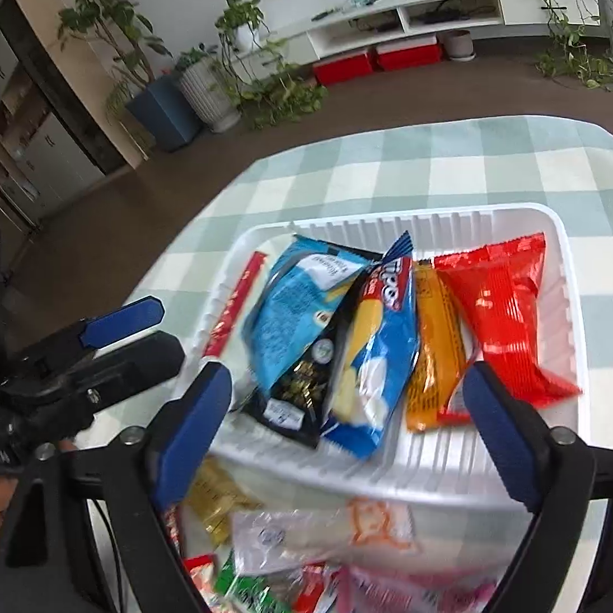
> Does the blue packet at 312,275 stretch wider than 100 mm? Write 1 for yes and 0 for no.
0
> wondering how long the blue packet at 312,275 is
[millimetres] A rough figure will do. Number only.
90
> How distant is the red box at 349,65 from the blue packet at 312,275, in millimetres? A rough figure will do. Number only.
1741
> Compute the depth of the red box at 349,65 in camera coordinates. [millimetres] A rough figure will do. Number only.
1567
